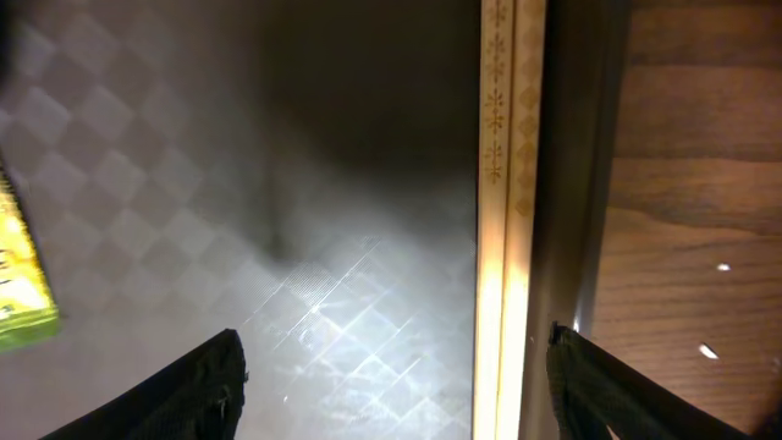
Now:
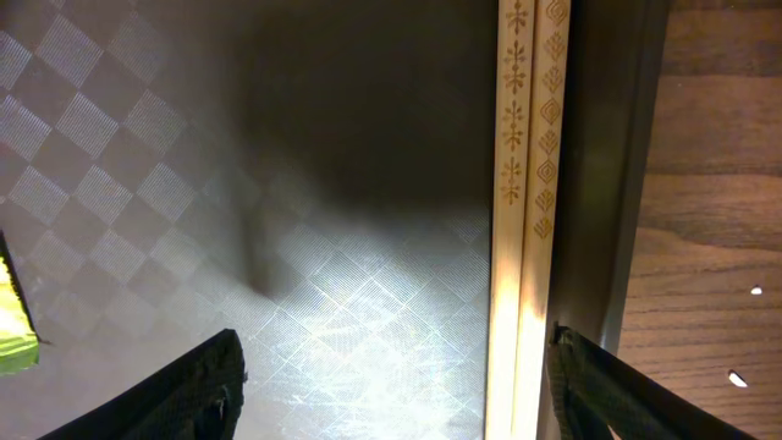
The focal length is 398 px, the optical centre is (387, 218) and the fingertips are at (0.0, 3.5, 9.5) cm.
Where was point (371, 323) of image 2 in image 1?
[367, 297]
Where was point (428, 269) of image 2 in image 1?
[419, 246]
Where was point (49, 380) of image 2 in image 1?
[67, 350]
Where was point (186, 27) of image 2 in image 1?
[196, 22]
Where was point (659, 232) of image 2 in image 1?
[631, 212]
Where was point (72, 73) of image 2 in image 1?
[92, 65]
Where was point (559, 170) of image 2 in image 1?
[537, 153]
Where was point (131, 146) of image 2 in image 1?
[146, 131]
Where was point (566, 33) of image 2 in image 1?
[541, 27]
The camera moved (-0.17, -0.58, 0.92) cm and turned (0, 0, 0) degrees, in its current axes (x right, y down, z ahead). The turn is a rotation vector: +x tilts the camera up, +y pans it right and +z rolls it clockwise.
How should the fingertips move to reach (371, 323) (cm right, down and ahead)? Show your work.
In image 1: (367, 297)
Lens distortion: small
With the camera's turn undone = (367, 297) rotated by (0, 0, 0) degrees = (367, 297)
Disparity in y = 297 - 323 = -26 px
Pixels from centre = 297 - 218 = 79 px
Depth = (focal length × move down - pixels from centre × move ahead) / disparity = (398 × (-0.58) - 79 × 0.92) / (-26) = (-230.84 - 72.68) / (-26) = -303.52 / (-26) = 11.7 cm
Right of the camera = (x - centre x) × depth / focal length = (371 - 387) × 11.7 / 398 = -0.5 cm
Down from the camera = (y - centre y) × depth / focal length = (323 - 218) × 11.7 / 398 = 3.1 cm
Offset = (right, down, depth) - fingertips = (-0.5, 3.1, 11.7) - (0.0, 3.5, 9.5) = (-0.5, -0.4, 2.2) cm
Between the fingers? no
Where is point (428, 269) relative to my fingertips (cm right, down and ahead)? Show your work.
In image 1: (419, 246)
Lens distortion: small
With the camera's turn undone = (419, 246) rotated by (0, 0, 0) degrees = (419, 246)
Disparity in y = 246 - 269 = -23 px
Pixels from centre = 246 - 218 = 28 px
Depth = (focal length × move down - pixels from centre × move ahead) / disparity = (398 × (-0.58) - 28 × 0.92) / (-23) = (-230.84 - 25.76) / (-23) = -256.6 / (-23) = 11.2 cm
Right of the camera = (x - centre x) × depth / focal length = (428 - 387) × 11.2 / 398 = 1.2 cm
Down from the camera = (y - centre y) × depth / focal length = (269 - 218) × 11.2 / 398 = 1.4 cm
Offset = (right, down, depth) - fingertips = (1.2, 1.4, 11.2) - (0.0, 3.5, 9.5) = (1.2, -2.1, 1.7) cm
Between the fingers? no
